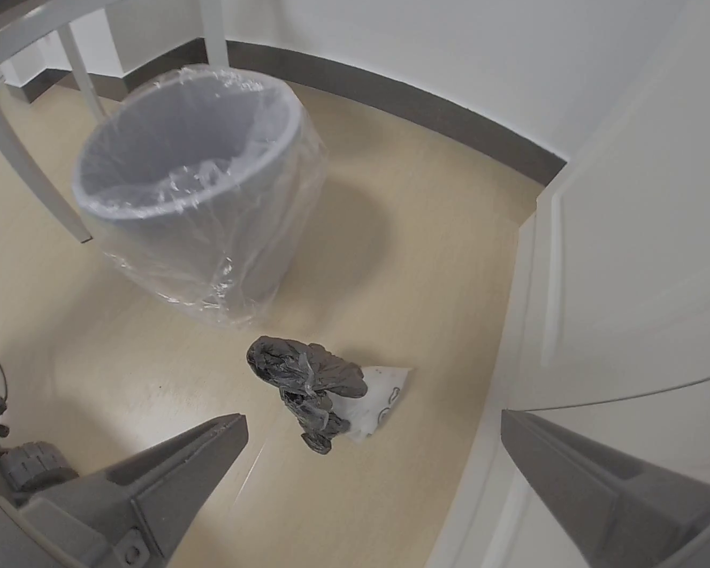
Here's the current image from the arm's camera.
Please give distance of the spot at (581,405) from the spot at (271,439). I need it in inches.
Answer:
approx 13.4 inches
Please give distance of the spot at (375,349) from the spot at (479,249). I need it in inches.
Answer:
approx 10.9 inches
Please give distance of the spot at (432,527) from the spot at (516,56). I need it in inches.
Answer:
approx 32.5 inches
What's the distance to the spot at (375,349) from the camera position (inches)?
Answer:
Looks like 15.3 inches.
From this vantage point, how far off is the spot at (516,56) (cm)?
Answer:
I'd estimate 40.3 centimetres.
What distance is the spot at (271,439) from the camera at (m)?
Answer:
Maybe 0.320 metres.
